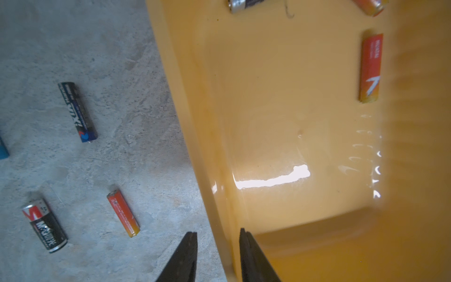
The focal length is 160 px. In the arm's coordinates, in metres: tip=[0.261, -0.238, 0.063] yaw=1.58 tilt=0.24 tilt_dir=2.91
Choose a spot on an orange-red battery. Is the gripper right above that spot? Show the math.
Orange-red battery: at (114, 197)
Where the gripper would land: (220, 235)
Offset right in the image ≈ -0.089 m
Offset up in the image ≈ 0.000 m
Image right, in the arm's axes = (cos(yaw), sin(yaw)) = (cos(1.58), sin(1.58)) = (-0.009, 1.000)
Image up, in the arm's axes = (-sin(yaw), cos(yaw)) = (-1.000, -0.009)
Move = offset right · image right + offset up · image up = -0.089 · (-0.009, 1.000) + 0.000 · (-1.000, -0.009) = (0.001, -0.089) m
Goal = tip + move = (0.261, -0.238) + (0.001, -0.089) = (0.262, -0.327) m
Distance to move = √(0.001² + (-0.089)²) = 0.089 m
Lined up (within 0.02 m)? 0.089 ≥ 0.02, so no
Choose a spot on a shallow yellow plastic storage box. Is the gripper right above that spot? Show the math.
Shallow yellow plastic storage box: at (321, 170)
Where the gripper would land: (220, 235)
Offset right in the image ≈ 0.093 m
Offset up in the image ≈ 0.017 m
Image right, in the arm's axes = (cos(yaw), sin(yaw)) = (cos(1.58), sin(1.58)) = (-0.009, 1.000)
Image up, in the arm's axes = (-sin(yaw), cos(yaw)) = (-1.000, -0.009)
Move = offset right · image right + offset up · image up = 0.093 · (-0.009, 1.000) + 0.017 · (-1.000, -0.009) = (-0.018, 0.093) m
Goal = tip + move = (0.261, -0.238) + (-0.018, 0.093) = (0.243, -0.145) m
Distance to move = √((-0.018)² + 0.093²) = 0.095 m
Lined up (within 0.02 m)? 0.095 ≥ 0.02, so no
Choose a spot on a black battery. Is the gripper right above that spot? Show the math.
Black battery: at (49, 231)
Where the gripper would land: (220, 235)
Offset right in the image ≈ -0.151 m
Offset up in the image ≈ -0.031 m (measured in the arm's xy plane; from this camera angle, the point appears above the landing spot)
Image right, in the arm's axes = (cos(yaw), sin(yaw)) = (cos(1.58), sin(1.58)) = (-0.009, 1.000)
Image up, in the arm's axes = (-sin(yaw), cos(yaw)) = (-1.000, -0.009)
Move = offset right · image right + offset up · image up = -0.151 · (-0.009, 1.000) + (-0.031) · (-1.000, -0.009) = (0.032, -0.151) m
Goal = tip + move = (0.261, -0.238) + (0.032, -0.151) = (0.293, -0.389) m
Distance to move = √(0.032² + (-0.151)²) = 0.154 m
Lined up (within 0.02 m)? 0.154 ≥ 0.02, so no
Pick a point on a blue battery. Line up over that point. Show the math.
Blue battery: at (68, 88)
Where the gripper would land: (220, 235)
Offset right in the image ≈ -0.107 m
Offset up in the image ≈ 0.083 m
Image right, in the arm's axes = (cos(yaw), sin(yaw)) = (cos(1.58), sin(1.58)) = (-0.009, 1.000)
Image up, in the arm's axes = (-sin(yaw), cos(yaw)) = (-1.000, -0.009)
Move = offset right · image right + offset up · image up = -0.107 · (-0.009, 1.000) + 0.083 · (-1.000, -0.009) = (-0.082, -0.108) m
Goal = tip + move = (0.261, -0.238) + (-0.082, -0.108) = (0.179, -0.346) m
Distance to move = √((-0.082)² + (-0.108)²) = 0.136 m
Lined up before moving (within 0.02 m)? 0.136 ≥ 0.02, so no
